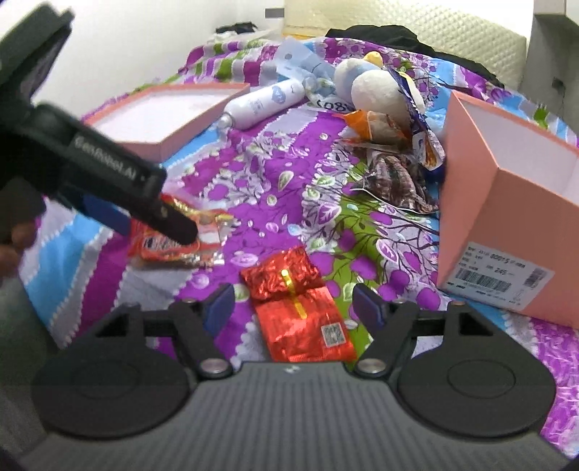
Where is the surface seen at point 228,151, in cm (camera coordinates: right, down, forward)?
(-9.7, -10.6, 37.7)

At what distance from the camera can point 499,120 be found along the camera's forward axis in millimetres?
340

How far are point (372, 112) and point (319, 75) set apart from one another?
28.6 centimetres

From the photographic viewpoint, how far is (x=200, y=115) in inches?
16.00

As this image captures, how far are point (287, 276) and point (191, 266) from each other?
0.09m

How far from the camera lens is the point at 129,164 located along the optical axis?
0.344 ft

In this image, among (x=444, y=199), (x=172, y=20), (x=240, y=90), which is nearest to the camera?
(x=444, y=199)

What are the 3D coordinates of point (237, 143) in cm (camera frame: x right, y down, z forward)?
(-8.2, -11.7, 37.2)

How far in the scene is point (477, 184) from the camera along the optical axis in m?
0.16

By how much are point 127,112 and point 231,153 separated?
1.331ft

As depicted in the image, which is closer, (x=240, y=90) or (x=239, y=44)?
(x=240, y=90)

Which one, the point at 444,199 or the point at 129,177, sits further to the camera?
the point at 444,199

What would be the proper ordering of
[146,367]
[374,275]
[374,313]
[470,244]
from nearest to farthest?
[146,367] < [374,313] < [470,244] < [374,275]

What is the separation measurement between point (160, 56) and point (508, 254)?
179.7 cm

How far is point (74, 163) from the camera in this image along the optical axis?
8.5 cm

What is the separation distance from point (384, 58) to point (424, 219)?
533mm

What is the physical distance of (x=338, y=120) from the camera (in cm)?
48.3

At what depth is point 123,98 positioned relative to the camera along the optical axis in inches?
25.38

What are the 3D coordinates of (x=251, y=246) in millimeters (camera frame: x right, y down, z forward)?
(-38, 20, 234)

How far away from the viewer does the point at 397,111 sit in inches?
14.23

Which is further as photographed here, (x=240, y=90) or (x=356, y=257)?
(x=240, y=90)

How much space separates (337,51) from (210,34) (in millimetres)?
1534

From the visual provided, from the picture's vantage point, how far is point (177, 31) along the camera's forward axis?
1.26 metres
